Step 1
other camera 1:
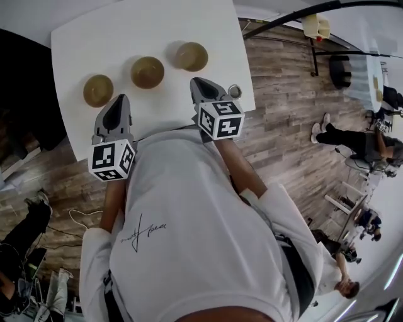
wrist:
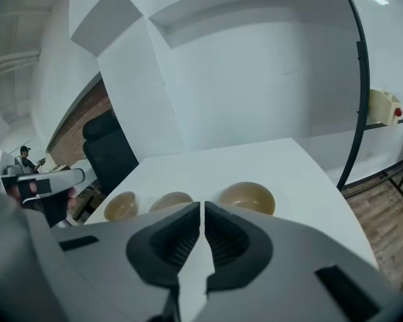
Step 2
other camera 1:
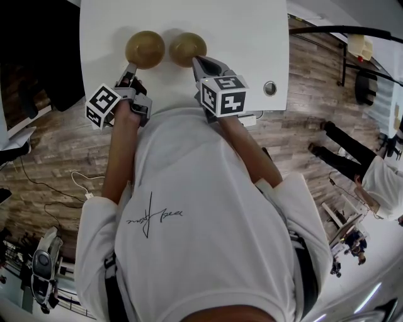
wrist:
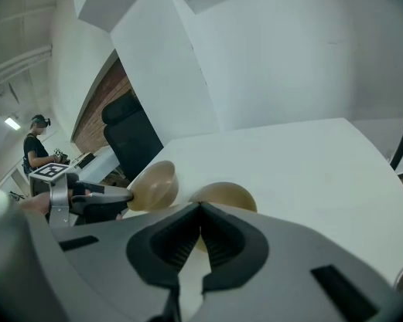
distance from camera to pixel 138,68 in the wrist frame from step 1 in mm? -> 396 mm
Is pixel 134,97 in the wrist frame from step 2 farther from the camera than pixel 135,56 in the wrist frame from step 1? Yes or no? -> yes
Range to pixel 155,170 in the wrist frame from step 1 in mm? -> 520 mm
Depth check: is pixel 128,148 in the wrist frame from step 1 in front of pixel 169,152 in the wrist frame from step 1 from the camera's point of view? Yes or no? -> no
